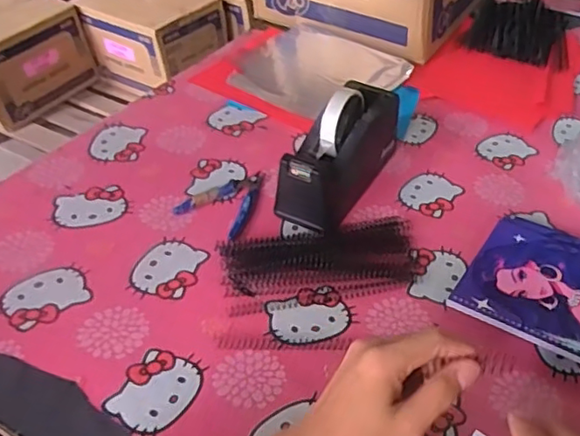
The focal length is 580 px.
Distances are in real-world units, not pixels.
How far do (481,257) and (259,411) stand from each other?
288mm

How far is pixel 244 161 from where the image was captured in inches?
32.54

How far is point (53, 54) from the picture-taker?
244.7cm

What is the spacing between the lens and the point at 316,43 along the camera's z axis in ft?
3.826

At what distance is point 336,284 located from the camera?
646mm

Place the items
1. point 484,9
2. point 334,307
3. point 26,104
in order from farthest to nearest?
point 26,104
point 484,9
point 334,307

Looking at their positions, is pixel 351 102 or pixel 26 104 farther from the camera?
pixel 26 104

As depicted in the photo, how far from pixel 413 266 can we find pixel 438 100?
0.371m

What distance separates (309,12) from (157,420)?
78.9 cm

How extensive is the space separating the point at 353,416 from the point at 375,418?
14 mm

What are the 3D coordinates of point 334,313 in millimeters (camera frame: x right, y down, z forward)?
(50, 102, 620)

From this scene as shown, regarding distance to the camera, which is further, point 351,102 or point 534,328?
point 351,102

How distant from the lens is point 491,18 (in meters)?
1.106

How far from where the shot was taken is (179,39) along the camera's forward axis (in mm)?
2277

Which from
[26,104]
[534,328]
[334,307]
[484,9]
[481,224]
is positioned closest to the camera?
[534,328]

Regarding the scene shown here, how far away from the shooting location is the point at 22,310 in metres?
0.647

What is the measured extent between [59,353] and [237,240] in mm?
214

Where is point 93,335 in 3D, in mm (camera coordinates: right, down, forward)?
(-192, 118, 619)

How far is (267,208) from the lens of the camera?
74.6 cm

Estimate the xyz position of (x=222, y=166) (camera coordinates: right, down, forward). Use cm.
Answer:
(-8.6, -6.9, 82.1)

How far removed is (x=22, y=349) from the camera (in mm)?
617

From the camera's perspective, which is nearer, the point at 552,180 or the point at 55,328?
the point at 55,328

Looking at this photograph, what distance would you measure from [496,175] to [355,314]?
12.36 inches
